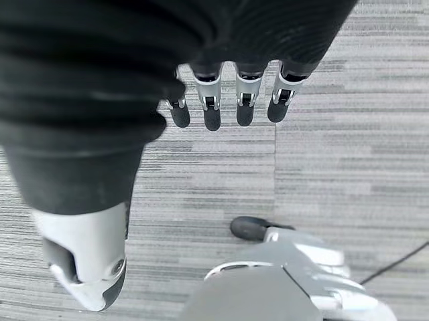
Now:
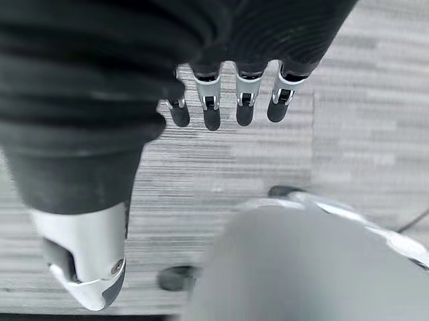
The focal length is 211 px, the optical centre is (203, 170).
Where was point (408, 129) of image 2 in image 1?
[386, 155]
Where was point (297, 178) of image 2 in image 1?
[260, 209]
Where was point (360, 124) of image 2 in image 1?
[328, 151]
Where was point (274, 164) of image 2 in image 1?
[235, 194]
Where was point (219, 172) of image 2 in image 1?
[181, 202]
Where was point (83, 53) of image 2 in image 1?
on the gripper
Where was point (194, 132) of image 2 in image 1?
[157, 164]
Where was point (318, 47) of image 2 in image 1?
on the gripper
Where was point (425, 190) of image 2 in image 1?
[410, 224]
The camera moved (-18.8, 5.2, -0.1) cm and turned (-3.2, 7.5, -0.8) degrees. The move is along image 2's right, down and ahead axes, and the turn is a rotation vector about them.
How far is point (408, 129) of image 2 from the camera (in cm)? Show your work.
Same point in image 1: (386, 155)
Lens distortion: small
Corrected for the turn = (386, 155) rotated by (3.2, -7.5, 0.8) degrees = (343, 147)
Parallax in x = 343 − 408 = -65 px
Pixels from centre = 343 − 203 = 140 px
Depth = (focal length × move right − pixels from centre × move ahead) / parallax = (211 × (-18.8) − 140 × (-0.1)) / (-65) = (-3966.8 − (-14)) / (-65) = -3952.8 / (-65) = 60.8 cm
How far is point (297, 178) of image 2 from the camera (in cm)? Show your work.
Same point in image 1: (260, 209)
Lens distortion: small
Corrected for the turn = (260, 209) rotated by (3.2, -7.5, 0.8) degrees = (230, 197)
Parallax in x = 230 − 297 = -67 px
Pixels from centre = 230 − 203 = 27 px
Depth = (focal length × move right − pixels from centre × move ahead) / parallax = (211 × (-18.8) − 27 × (-0.1)) / (-67) = (-3966.8 − (-2.7)) / (-67) = -3964.1 / (-67) = 59.2 cm
